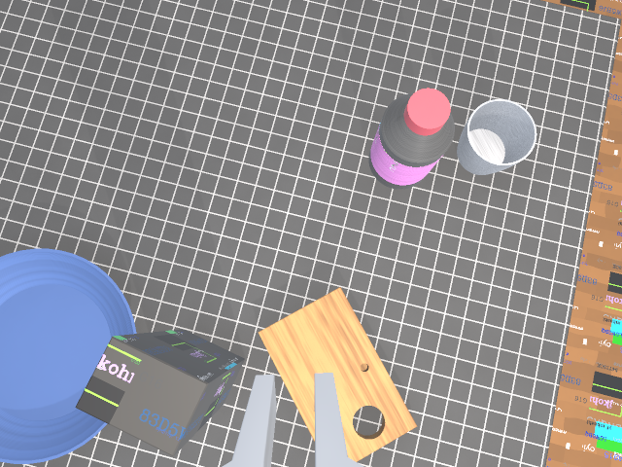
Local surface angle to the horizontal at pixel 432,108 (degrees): 0°
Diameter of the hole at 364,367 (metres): 0.007 m
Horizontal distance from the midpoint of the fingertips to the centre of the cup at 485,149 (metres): 0.236 m
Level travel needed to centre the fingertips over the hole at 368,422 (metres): 0.084 m
